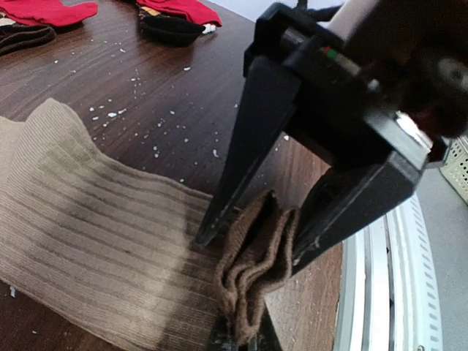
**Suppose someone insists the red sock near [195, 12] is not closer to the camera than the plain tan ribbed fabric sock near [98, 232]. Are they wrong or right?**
right

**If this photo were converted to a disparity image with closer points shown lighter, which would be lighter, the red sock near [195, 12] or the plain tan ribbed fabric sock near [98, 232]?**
the plain tan ribbed fabric sock

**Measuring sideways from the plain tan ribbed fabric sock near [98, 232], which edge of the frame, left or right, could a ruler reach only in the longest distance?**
right

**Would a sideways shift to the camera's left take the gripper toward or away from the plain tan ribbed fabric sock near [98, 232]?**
toward

